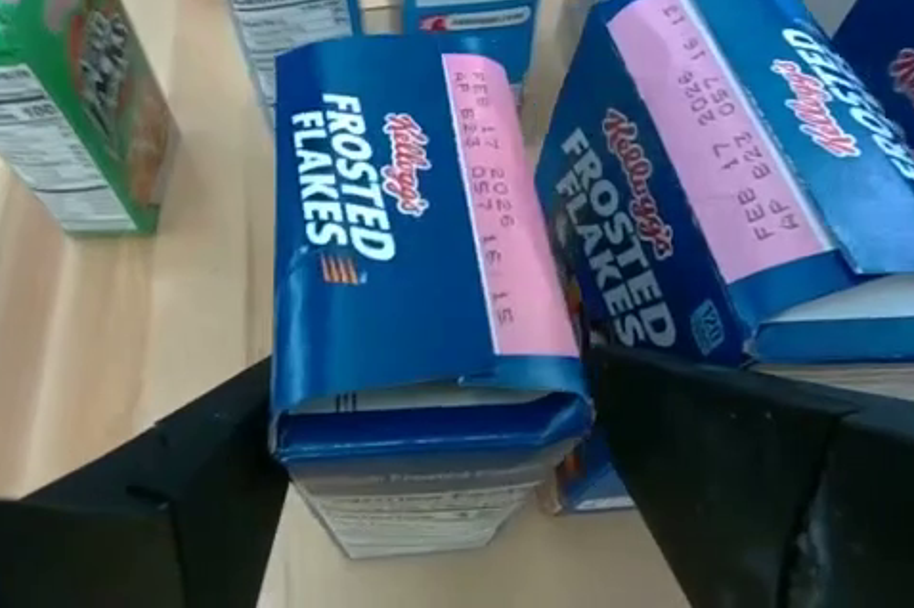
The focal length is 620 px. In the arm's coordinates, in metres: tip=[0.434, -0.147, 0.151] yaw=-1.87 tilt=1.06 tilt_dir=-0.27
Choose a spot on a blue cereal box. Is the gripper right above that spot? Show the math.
Blue cereal box: at (417, 243)
Spot straight below the gripper: (443, 377)
Error right in the picture ≈ -0.004 m
Error up in the picture ≈ -0.001 m
Picture right, in the arm's axes = (cos(yaw), sin(yaw)) = (cos(-1.87), sin(-1.87)) = (-0.295, -0.956)
Picture up, in the arm's axes = (-sin(yaw), cos(yaw)) = (0.956, -0.295)
Move = error right * picture right + error up * picture up = -0.004 * (-0.295, -0.956) + (-0.001) * (0.956, -0.295) = (0.000, 0.004) m
New position = tip + move = (0.434, -0.147) + (0.000, 0.004) = (0.434, -0.143) m
Distance to move = sqrt(0.000^2 + 0.004^2) = 0.004 m
Lined up (within 0.02 m)? 0.004 < 0.02, so yes
